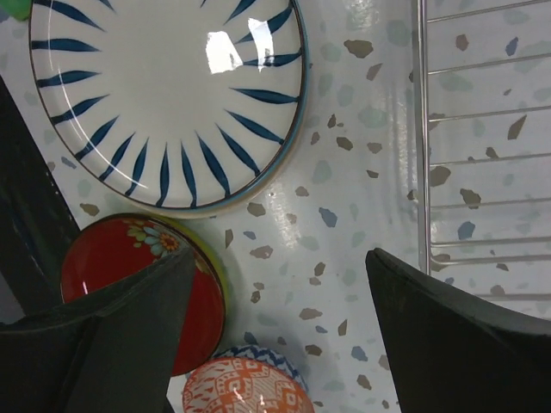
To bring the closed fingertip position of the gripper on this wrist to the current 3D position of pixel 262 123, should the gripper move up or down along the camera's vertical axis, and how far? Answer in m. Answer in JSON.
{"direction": "up", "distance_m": 0.080}

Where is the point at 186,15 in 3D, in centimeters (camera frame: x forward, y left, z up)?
(23.0, 6.6, 13.4)

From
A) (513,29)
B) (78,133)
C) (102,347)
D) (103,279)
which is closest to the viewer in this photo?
(102,347)

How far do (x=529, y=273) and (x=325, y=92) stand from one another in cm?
21.3

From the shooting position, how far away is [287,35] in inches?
8.50

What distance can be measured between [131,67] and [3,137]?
0.164m

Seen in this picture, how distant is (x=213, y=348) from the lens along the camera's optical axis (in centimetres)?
29.6

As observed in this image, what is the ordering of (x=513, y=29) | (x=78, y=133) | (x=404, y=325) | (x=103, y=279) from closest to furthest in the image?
(x=404, y=325) → (x=513, y=29) → (x=78, y=133) → (x=103, y=279)

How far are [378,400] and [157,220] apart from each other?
26.6 cm

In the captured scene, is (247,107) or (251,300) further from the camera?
(251,300)

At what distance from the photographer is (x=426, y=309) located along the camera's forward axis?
0.086 meters

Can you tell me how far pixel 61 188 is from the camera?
1.044 feet

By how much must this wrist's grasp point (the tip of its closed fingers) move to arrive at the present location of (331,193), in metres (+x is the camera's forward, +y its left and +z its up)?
(0.124, -0.041, 0.033)

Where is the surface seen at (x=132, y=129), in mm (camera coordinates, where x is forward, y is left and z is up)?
(262, 117, 64)

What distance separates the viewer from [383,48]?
23.8cm

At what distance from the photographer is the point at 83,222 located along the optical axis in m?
0.325

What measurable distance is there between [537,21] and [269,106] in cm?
18.2

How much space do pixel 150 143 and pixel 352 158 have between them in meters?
0.158

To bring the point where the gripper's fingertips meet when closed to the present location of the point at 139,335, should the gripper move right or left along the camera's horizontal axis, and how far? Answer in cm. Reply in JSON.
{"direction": "left", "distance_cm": 3.7}

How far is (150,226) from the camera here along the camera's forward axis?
0.282 m

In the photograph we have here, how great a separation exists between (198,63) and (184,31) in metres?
0.023

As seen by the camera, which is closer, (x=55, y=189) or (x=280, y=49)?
(x=280, y=49)

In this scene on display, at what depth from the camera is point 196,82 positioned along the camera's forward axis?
9.56 inches

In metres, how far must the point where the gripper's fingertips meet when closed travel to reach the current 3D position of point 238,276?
0.172

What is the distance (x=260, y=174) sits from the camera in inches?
9.64

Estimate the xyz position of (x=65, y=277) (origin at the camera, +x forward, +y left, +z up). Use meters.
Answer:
(0.304, 0.197, -0.060)

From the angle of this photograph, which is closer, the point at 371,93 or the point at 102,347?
the point at 102,347
